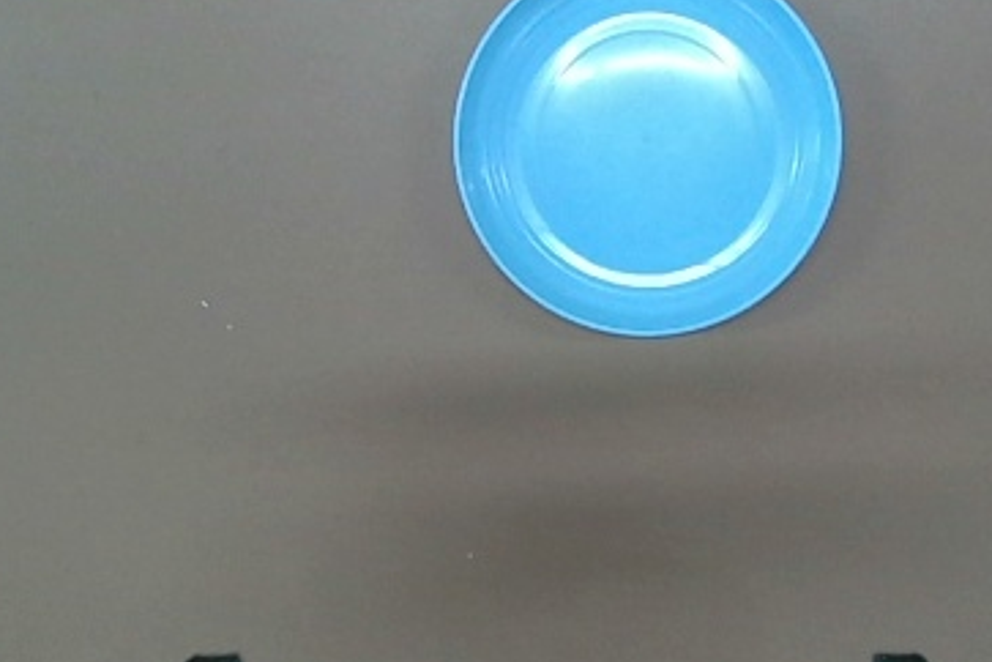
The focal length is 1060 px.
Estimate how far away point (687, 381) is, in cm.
58.0
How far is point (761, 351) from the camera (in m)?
0.578
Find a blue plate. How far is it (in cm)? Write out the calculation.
Location: (649, 108)
Opposite edges: (455, 140), (840, 140)
Size in the image = 840 - 455 = 385 px
Physical size: about 19.6 cm
Distance = focal length * physical size / size in the image = 1060 * 19.6 / 385 = 54.0 cm
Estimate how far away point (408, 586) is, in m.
0.596
